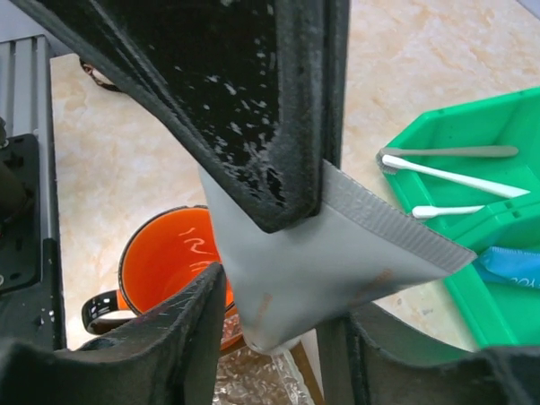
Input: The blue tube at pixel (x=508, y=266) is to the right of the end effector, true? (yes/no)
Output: Yes
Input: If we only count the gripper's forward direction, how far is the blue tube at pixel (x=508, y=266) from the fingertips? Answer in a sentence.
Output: The gripper's remaining advance to be level with the blue tube at pixel (x=508, y=266) is 101 mm.
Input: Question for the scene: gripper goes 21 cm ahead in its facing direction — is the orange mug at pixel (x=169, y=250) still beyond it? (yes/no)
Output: No
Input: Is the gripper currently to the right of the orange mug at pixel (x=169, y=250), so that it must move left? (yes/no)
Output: Yes
